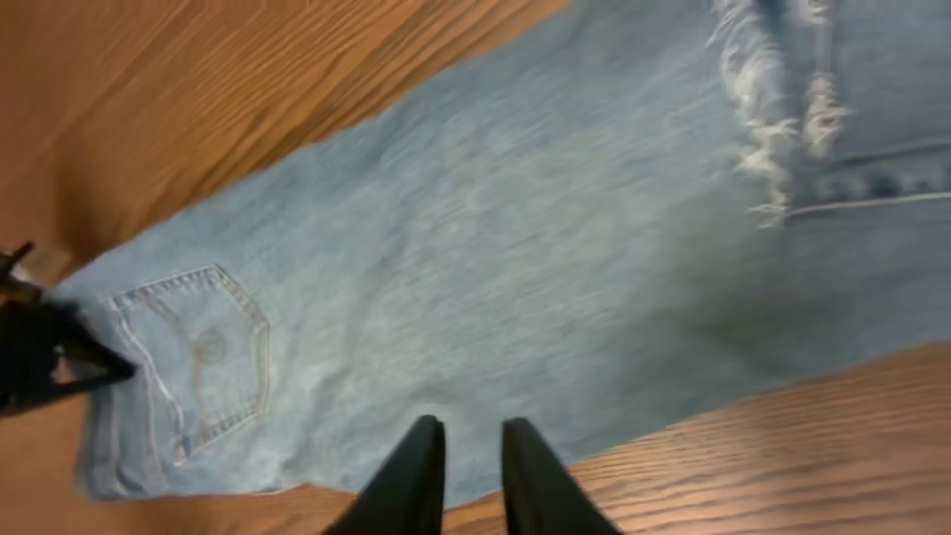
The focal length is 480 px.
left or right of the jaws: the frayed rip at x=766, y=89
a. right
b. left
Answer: a.
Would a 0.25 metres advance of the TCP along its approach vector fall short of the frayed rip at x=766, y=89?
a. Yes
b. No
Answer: b.
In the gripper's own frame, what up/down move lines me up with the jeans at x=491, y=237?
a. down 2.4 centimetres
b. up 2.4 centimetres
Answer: a.
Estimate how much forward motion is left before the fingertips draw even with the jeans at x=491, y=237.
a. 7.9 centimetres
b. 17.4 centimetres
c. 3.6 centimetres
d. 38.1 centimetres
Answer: b.
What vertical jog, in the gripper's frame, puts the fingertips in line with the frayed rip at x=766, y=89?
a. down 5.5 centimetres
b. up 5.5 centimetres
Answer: b.
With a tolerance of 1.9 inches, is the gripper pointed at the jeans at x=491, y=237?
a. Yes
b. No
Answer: a.
